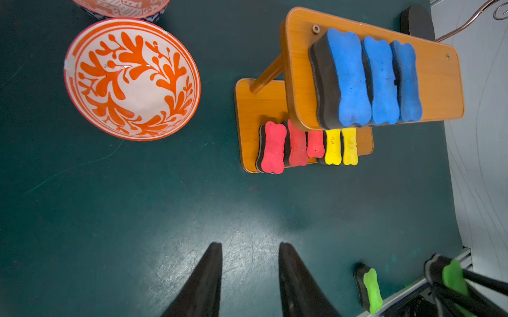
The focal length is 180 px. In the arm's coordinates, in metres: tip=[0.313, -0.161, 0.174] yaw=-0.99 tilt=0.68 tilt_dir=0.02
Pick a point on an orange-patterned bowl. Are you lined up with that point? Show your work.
Orange-patterned bowl: at (133, 84)
Spot straight below the gripper: (203, 203)
Gap right in the picture ≈ -0.086 m
Gap up in the picture ≈ 0.137 m
Picture right, in the arm's axes = (cos(yaw), sin(yaw)) = (cos(-0.99), sin(-0.99)) = (0.549, -0.836)
Picture up, in the arm's axes = (-sin(yaw), cos(yaw)) = (0.836, 0.549)
Move = gap right × picture right + gap up × picture up = -0.086 × (0.549, -0.836) + 0.137 × (0.836, 0.549) = (0.067, 0.147) m
Target = tip + move = (0.313, -0.161) + (0.067, 0.147) = (0.380, -0.014) m
Length of the move = √(0.067² + 0.147²) = 0.162 m
Lined up (within 0.02 m)? 0.162 ≥ 0.02, so no
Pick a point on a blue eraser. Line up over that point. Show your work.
Blue eraser: at (404, 54)
Spot straight below the gripper: (203, 203)
Gap right in the picture ≈ 0.153 m
Gap up in the picture ≈ 0.141 m
Picture right, in the arm's axes = (cos(yaw), sin(yaw)) = (cos(-0.99), sin(-0.99)) = (0.549, -0.836)
Picture up, in the arm's axes = (-sin(yaw), cos(yaw)) = (0.836, 0.549)
Move = gap right × picture right + gap up × picture up = 0.153 × (0.549, -0.836) + 0.141 × (0.836, 0.549) = (0.202, -0.050) m
Target = tip + move = (0.313, -0.161) + (0.202, -0.050) = (0.515, -0.211) m
Length of the move = √(0.202² + (-0.050)²) = 0.208 m
Lined up before the move (within 0.02 m)? 0.208 ≥ 0.02, so no
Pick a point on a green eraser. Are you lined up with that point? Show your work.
Green eraser: at (366, 275)
Spot straight below the gripper: (203, 203)
Gap right in the picture ≈ 0.289 m
Gap up in the picture ≈ -0.139 m
Picture right, in the arm's axes = (cos(yaw), sin(yaw)) = (cos(-0.99), sin(-0.99)) = (0.549, -0.836)
Picture up, in the arm's axes = (-sin(yaw), cos(yaw)) = (0.836, 0.549)
Move = gap right × picture right + gap up × picture up = 0.289 × (0.549, -0.836) + (-0.139) × (0.836, 0.549) = (0.042, -0.318) m
Target = tip + move = (0.313, -0.161) + (0.042, -0.318) = (0.355, -0.479) m
Length of the move = √(0.042² + (-0.318)²) = 0.321 m
Lined up (within 0.02 m)? 0.321 ≥ 0.02, so no
